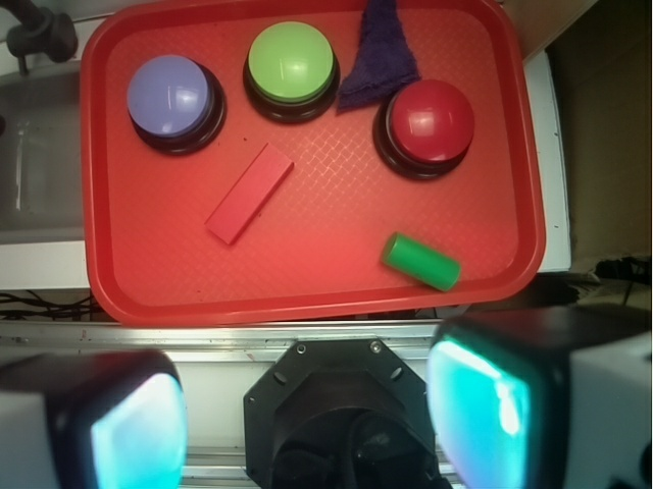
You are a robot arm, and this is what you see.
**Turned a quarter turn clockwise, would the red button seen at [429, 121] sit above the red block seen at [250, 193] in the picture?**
No.

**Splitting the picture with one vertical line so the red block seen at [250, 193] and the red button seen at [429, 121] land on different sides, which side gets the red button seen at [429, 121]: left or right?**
Right.

